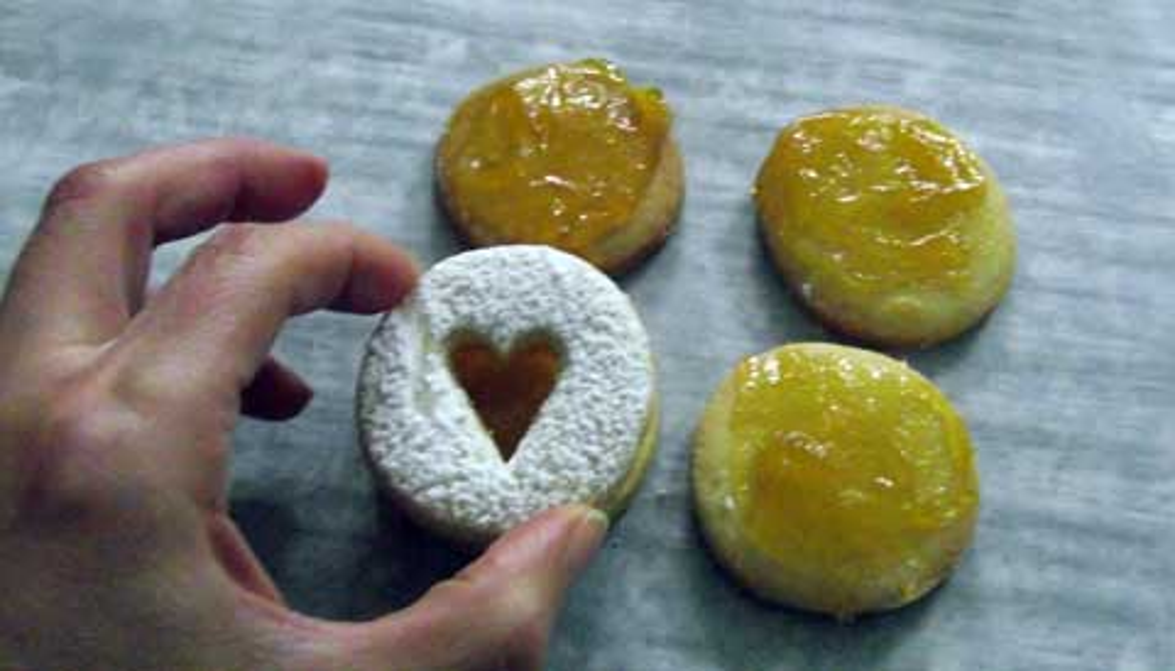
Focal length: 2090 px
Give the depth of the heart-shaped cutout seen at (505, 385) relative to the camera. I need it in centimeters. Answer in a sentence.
The estimated depth of the heart-shaped cutout seen at (505, 385) from the camera is 35.7 centimetres.

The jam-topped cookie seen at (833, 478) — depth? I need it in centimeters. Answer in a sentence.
The depth of the jam-topped cookie seen at (833, 478) is 35.2 centimetres.

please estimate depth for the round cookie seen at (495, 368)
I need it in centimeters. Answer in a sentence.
The distance between the lens and the round cookie seen at (495, 368) is 35.6 centimetres.

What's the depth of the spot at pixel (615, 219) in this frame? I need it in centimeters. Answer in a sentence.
Along the camera's viewing axis, the spot at pixel (615, 219) is 37.9 centimetres out.

